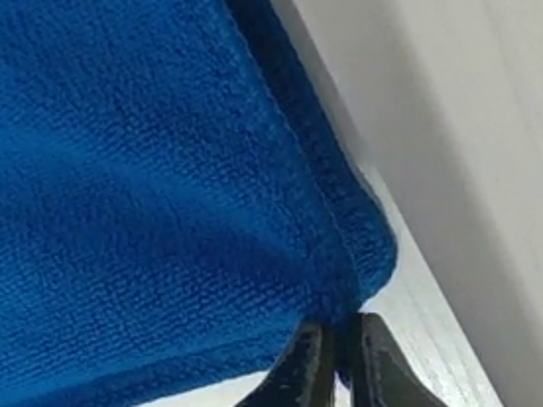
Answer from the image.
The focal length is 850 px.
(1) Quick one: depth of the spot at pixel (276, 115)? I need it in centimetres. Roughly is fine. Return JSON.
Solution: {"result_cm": 16}
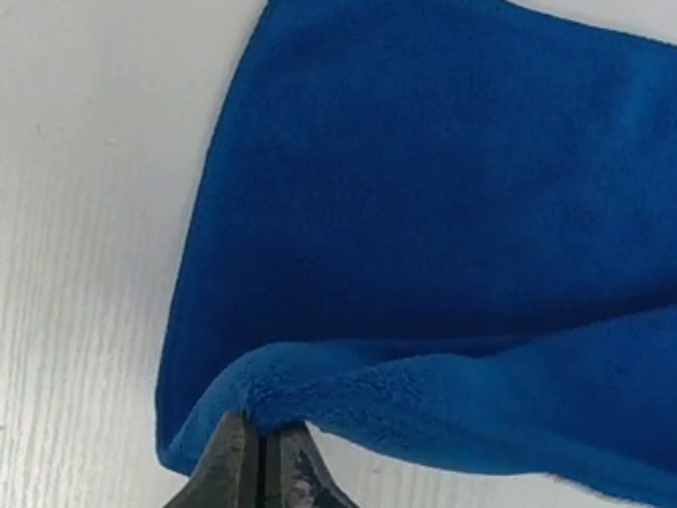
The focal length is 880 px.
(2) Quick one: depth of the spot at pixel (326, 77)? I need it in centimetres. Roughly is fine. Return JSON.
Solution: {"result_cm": 29}
